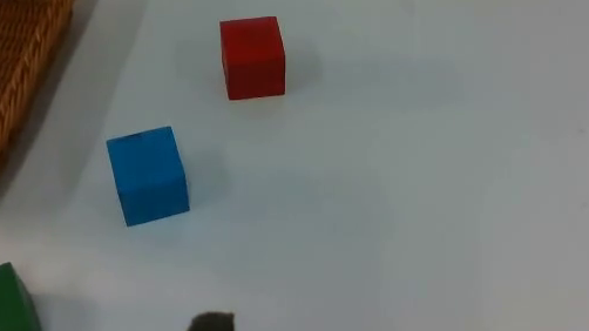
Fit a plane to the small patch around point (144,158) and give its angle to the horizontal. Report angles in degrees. 1
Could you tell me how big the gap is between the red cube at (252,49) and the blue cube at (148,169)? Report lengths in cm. 7.6
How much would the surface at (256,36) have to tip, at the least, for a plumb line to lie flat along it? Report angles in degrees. 89
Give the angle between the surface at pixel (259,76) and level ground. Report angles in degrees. 89
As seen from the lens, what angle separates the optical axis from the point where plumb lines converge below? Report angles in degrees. 36
